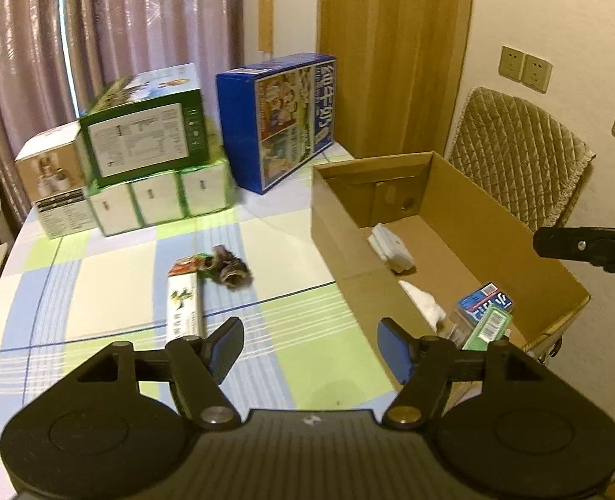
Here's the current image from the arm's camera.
Not the pixel distance, the real one: how far is point column 126, row 98 from point column 274, row 60?
Approx. 301 mm
What's the camera depth reading for point column 274, row 60?
Approx. 556 mm
How far does point column 328, row 480 lie from the point of view of this shot?
Approx. 44 mm
What depth does the camera see point column 481, row 238 at?
Approx. 420 mm
What depth would a depth sensor at the camera report for point column 451, row 38?
Approx. 725 mm
For this image, determine the depth of point column 126, row 98.
Approx. 403 mm
Is it the case that point column 236, row 465 is closer to the camera than point column 542, row 194?
Yes
